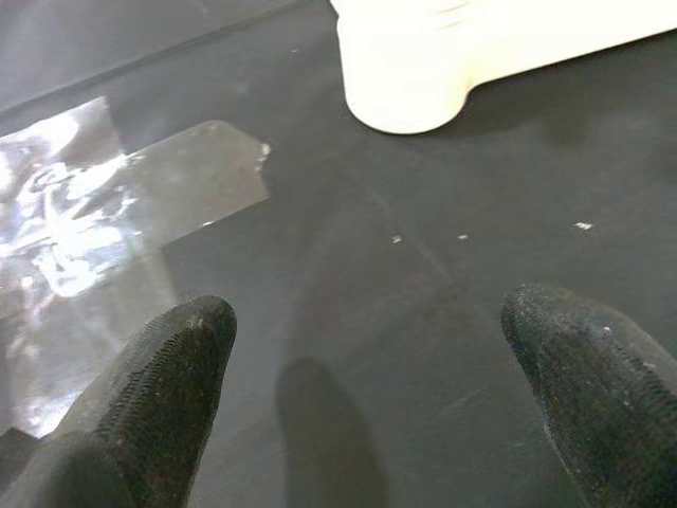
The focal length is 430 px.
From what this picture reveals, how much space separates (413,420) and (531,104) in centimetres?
16.0

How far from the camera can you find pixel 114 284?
0.582ft

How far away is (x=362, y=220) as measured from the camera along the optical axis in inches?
7.19

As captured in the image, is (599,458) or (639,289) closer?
(599,458)

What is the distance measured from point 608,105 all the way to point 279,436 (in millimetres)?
206

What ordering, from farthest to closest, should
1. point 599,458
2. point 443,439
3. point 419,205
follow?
point 419,205
point 443,439
point 599,458

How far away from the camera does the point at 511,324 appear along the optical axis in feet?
0.319

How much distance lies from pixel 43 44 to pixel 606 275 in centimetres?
35.4

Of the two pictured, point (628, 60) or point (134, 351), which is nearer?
point (134, 351)

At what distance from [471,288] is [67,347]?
0.155 m

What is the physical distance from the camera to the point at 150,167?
0.701 feet

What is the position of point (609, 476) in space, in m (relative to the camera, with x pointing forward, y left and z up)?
(0.067, -0.041, -0.034)

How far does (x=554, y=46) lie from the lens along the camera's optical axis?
0.647 ft

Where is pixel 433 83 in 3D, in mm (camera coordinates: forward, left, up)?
(182, -38, 73)

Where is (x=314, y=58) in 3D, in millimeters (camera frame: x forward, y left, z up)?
(245, 16, 112)

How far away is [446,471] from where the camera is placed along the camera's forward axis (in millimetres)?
129

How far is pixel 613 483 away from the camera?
0.217 ft

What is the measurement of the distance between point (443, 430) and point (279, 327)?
6.7cm

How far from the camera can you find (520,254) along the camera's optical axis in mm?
168

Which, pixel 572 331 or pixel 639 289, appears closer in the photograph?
pixel 572 331

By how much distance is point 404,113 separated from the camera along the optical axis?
0.193 m

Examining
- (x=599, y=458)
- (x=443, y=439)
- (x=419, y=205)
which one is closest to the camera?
(x=599, y=458)

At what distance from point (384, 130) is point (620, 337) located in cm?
15.5
